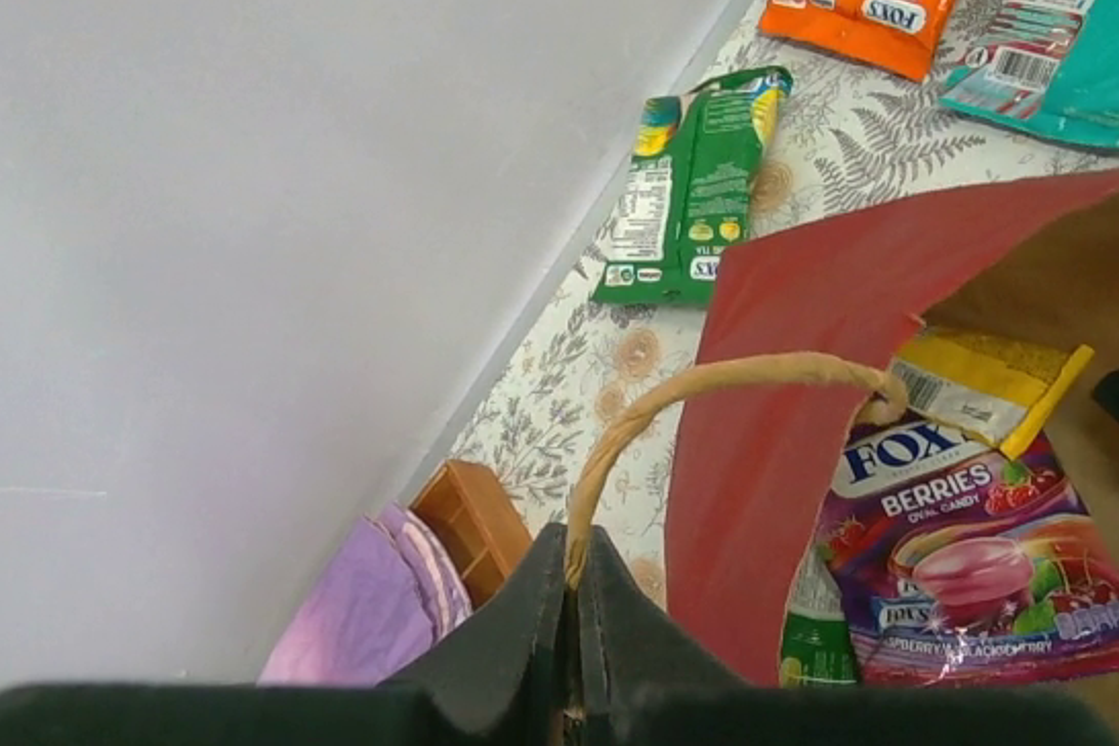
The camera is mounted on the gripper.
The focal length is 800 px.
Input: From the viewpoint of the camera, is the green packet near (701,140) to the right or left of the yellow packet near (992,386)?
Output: left
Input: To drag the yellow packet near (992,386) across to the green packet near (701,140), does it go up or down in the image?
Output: up
